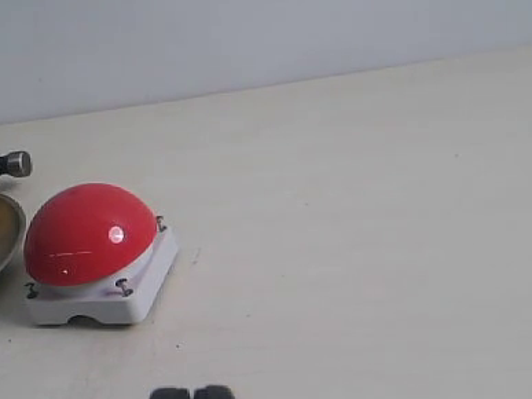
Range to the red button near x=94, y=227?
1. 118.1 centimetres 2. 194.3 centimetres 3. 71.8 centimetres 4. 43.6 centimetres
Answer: 4.
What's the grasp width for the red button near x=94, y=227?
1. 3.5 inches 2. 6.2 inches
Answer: 1.
